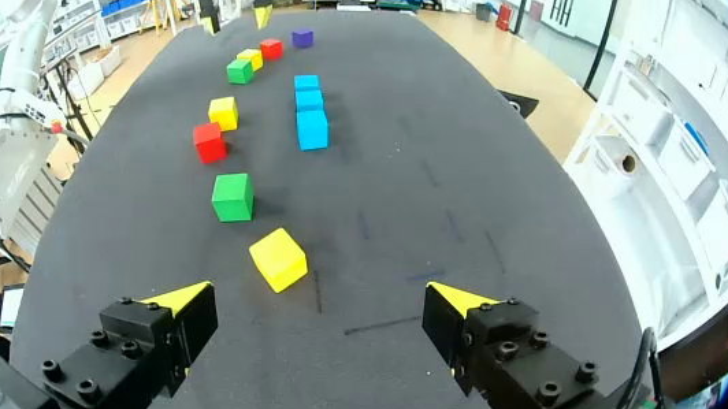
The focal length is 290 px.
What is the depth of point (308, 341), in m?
0.181
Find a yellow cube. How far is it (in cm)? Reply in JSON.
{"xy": [277, 256], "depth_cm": 19.3}
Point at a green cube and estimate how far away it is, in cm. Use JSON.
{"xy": [231, 192], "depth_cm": 23.3}
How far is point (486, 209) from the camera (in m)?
0.256
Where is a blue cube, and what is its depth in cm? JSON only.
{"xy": [311, 121], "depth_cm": 29.9}
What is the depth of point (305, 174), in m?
0.288
